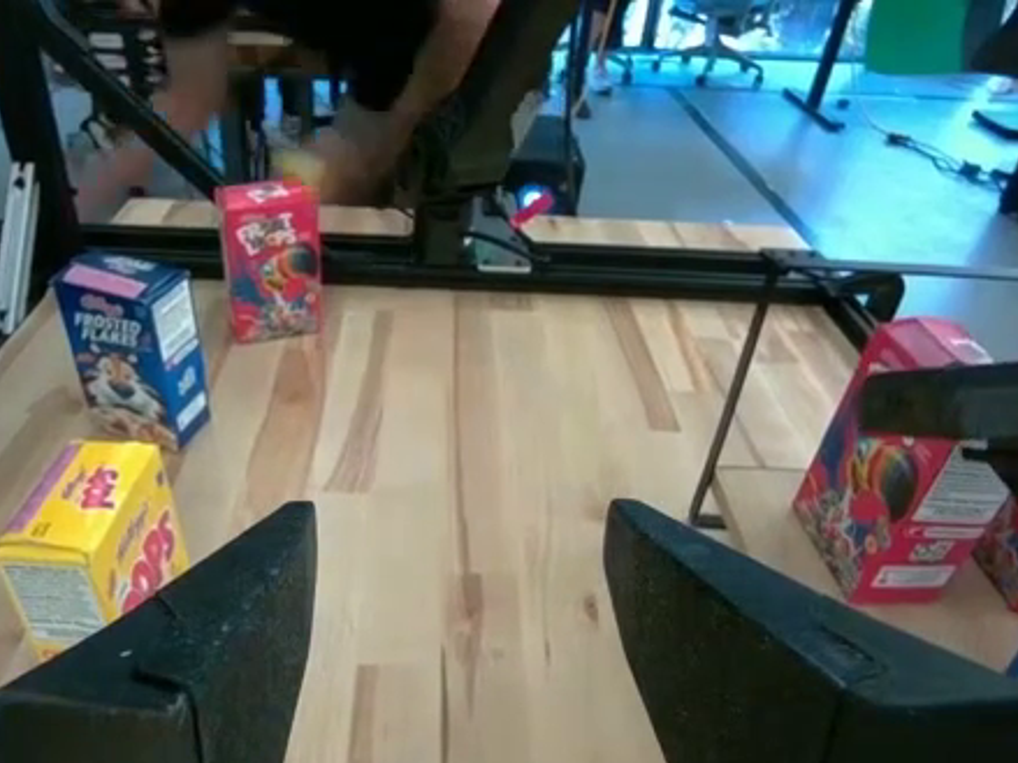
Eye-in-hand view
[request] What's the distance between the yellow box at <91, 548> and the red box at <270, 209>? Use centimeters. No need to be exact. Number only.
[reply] 35
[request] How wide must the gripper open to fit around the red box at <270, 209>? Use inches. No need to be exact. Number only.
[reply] 3
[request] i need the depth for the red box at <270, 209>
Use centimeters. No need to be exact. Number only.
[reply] 57
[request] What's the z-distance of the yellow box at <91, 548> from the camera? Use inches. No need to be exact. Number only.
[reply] 11
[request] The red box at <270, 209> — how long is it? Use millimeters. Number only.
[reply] 124
